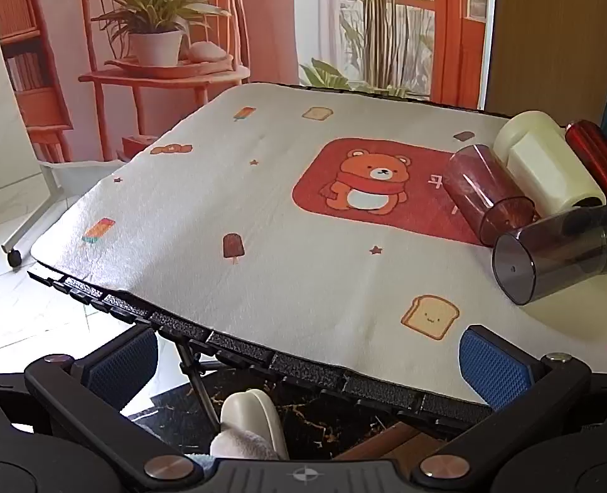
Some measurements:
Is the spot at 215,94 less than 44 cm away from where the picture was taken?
no

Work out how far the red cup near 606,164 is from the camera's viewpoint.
45.7 cm

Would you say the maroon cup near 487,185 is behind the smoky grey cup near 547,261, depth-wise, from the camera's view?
yes

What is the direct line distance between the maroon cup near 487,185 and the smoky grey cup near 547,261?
10.3 cm

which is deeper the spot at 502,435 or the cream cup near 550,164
the cream cup near 550,164

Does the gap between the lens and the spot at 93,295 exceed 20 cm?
yes

